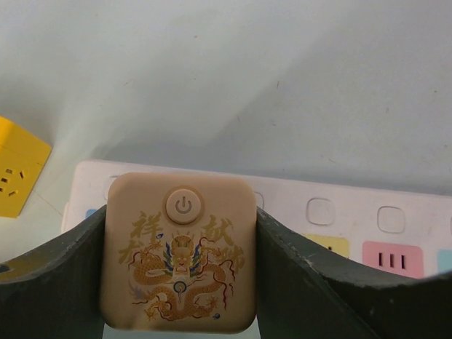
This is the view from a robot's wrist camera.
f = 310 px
Is the white power strip at (379, 218) positioned on the right or on the left of the beige square plug at (179, 251), as seen in the image? right
Is the beige square plug at (179, 251) narrow enough to fit between gripper fingers that open to 0.094 m? Return a boolean. true
Taking the white power strip at (379, 218) as the reference, is the beige square plug at (179, 251) farther or closer from the camera's point of view? closer
